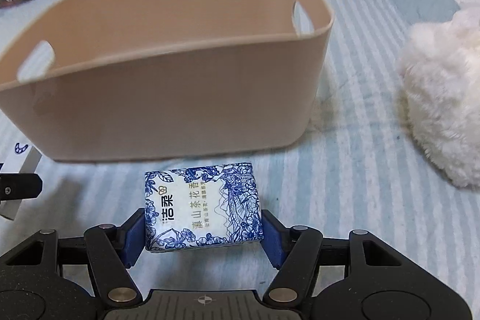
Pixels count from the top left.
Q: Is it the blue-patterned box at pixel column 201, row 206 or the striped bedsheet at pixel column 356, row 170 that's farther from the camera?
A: The striped bedsheet.
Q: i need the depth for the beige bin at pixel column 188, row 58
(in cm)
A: 14.5 centimeters.
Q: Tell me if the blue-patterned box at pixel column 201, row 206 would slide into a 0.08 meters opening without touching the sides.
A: Yes.
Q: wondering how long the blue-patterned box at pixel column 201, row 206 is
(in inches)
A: 2.2 inches.
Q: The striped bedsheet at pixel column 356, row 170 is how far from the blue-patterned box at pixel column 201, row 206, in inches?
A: 6.1 inches.
